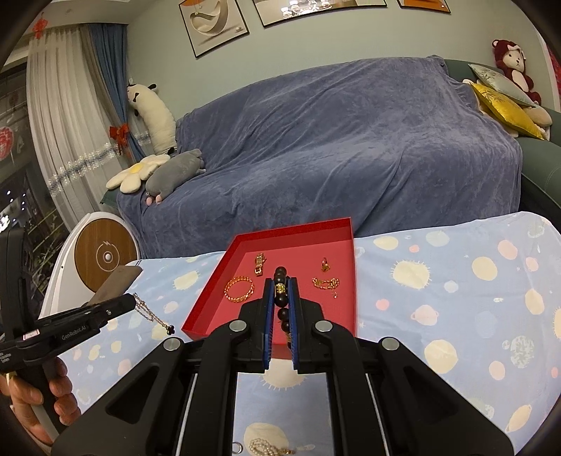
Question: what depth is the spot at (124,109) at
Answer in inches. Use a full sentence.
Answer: The spot at (124,109) has a depth from the camera of 50.6 inches.

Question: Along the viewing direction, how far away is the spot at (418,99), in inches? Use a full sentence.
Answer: The range from the camera to the spot at (418,99) is 34.0 inches.

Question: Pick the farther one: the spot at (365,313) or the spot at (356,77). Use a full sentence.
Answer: From the camera's viewpoint, the farther of the spot at (365,313) and the spot at (356,77) is the spot at (356,77).

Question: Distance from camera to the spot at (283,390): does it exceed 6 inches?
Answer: yes

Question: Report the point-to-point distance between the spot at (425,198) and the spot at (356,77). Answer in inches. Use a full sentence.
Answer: Measured point to point, the spot at (425,198) and the spot at (356,77) are 33.5 inches apart.

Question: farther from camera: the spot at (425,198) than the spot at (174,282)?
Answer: yes

